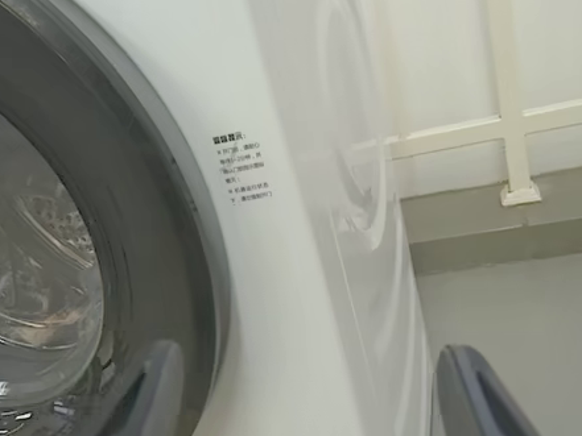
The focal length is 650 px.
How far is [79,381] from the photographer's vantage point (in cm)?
49.0

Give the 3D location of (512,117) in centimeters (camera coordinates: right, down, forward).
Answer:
(37.8, -16.9, 110.9)

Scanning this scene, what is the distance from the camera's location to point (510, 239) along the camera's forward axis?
1.13 metres

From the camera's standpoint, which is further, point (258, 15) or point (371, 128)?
point (371, 128)

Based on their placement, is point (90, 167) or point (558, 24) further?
point (558, 24)

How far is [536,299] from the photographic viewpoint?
102.0 cm

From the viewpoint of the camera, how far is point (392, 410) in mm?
565

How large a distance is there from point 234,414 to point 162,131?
0.22m

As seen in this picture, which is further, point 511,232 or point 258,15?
point 511,232

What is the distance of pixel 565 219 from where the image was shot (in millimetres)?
1104

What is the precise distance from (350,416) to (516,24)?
87.4 centimetres

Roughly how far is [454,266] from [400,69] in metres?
0.37

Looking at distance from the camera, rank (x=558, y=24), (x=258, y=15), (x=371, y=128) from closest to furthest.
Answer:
(x=258, y=15) < (x=371, y=128) < (x=558, y=24)

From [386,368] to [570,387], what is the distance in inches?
14.93

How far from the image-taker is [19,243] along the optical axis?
1.733 ft

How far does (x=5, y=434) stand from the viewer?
50.3cm

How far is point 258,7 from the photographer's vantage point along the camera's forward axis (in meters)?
0.38

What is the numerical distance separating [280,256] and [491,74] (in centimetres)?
83.9

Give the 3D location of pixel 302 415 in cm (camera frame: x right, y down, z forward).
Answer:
(0.9, 14.6, 46.7)

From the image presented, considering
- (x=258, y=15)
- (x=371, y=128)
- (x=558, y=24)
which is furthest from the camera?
(x=558, y=24)

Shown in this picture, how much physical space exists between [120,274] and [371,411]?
21.2 cm

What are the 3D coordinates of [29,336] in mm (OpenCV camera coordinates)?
(-229, 105, 562)

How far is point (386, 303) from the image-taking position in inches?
23.74
